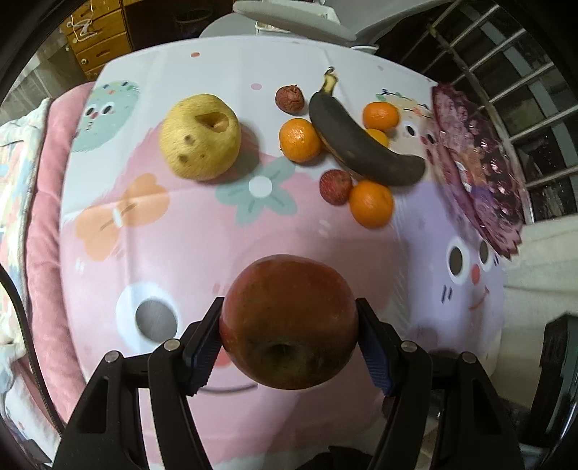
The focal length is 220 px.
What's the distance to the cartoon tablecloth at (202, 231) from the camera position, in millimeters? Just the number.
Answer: 177
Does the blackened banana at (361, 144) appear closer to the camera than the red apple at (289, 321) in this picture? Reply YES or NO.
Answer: NO
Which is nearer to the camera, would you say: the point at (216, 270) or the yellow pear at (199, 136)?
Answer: yellow pear at (199, 136)
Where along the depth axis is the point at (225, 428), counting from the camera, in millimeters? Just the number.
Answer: 157
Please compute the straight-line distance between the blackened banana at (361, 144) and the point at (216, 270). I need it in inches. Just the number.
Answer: 6.1
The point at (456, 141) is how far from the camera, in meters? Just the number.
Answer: 0.271
